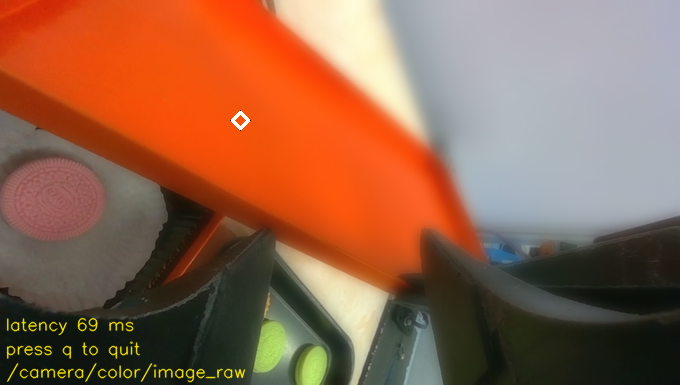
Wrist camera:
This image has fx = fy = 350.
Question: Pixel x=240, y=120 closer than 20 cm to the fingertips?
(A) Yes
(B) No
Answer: (A)

